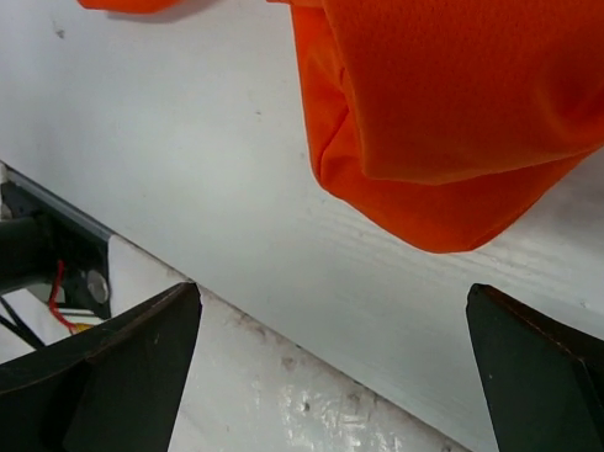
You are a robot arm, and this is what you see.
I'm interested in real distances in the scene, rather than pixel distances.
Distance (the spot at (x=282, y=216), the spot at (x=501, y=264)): 12 cm
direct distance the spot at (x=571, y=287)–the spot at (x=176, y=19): 25 cm
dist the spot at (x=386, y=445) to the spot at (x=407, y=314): 8 cm
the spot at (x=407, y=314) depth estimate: 22 cm
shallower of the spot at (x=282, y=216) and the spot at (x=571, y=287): The spot at (x=571, y=287)
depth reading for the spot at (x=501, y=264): 18 cm
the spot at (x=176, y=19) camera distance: 28 cm
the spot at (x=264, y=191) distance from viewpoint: 26 cm
